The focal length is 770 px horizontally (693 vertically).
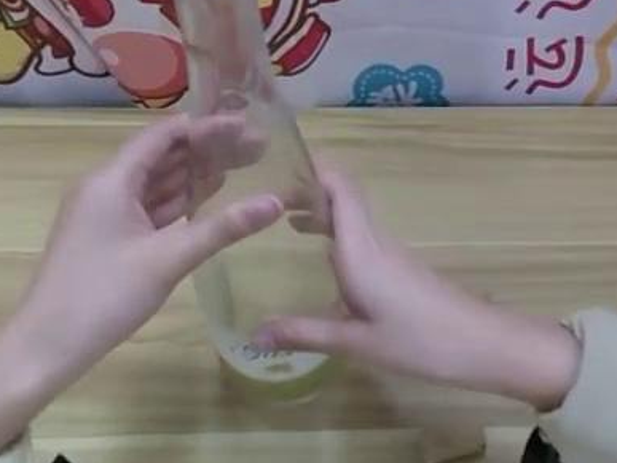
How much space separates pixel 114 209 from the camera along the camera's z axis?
0.991 feet

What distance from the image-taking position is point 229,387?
1.630 feet

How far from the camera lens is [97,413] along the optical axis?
1.632 ft

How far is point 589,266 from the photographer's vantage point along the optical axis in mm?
529

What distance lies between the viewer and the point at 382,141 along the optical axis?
0.617 metres

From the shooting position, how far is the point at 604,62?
0.610 metres

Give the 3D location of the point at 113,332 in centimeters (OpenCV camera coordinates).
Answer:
(-7.1, 3.9, 30.2)

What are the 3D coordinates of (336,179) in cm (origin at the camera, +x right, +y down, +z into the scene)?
(1.4, -2.8, 36.5)

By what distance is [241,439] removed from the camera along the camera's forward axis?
1.567ft

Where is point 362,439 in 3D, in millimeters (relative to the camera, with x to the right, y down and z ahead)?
(33, 133, 475)

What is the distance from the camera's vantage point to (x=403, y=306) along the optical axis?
33.5 cm

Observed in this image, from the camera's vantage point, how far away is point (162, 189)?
0.346 meters
